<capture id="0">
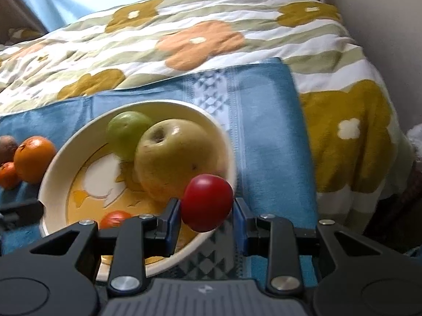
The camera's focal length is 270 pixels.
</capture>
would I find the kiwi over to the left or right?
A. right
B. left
B
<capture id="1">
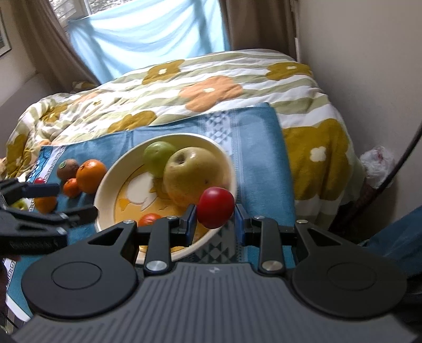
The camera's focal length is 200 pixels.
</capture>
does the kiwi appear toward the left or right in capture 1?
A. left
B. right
A
